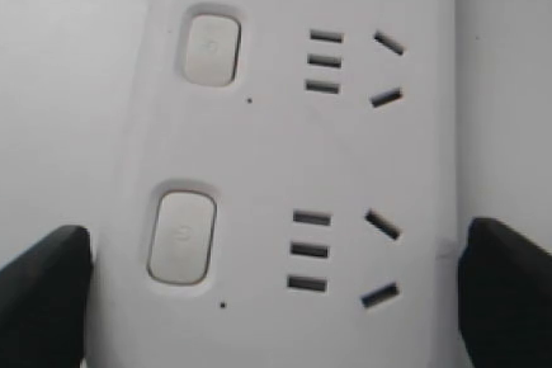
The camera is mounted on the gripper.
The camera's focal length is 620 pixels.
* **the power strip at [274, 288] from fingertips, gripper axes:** 1mm left, 8mm up, 10mm back.
